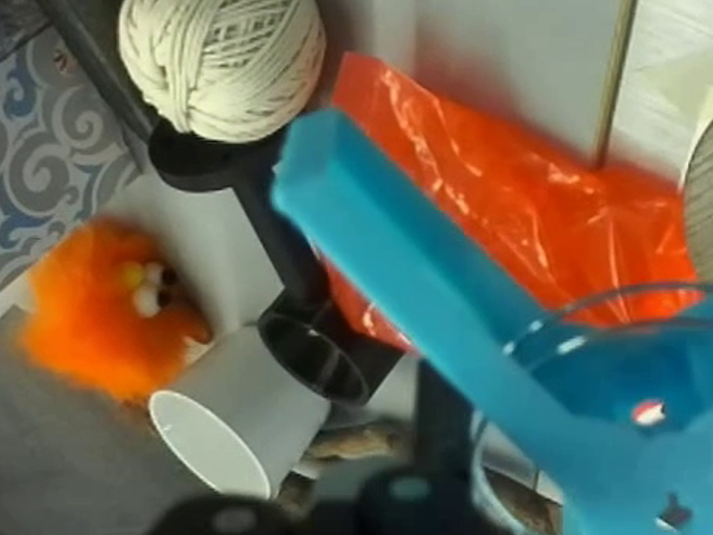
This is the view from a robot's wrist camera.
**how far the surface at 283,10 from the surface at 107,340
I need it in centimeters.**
32 cm

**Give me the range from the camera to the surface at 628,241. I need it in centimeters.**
42 cm

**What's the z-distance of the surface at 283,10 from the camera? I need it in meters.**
0.43 m

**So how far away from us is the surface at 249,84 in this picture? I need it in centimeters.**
43 cm

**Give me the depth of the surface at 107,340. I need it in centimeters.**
69 cm

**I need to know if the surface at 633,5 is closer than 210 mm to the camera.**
no

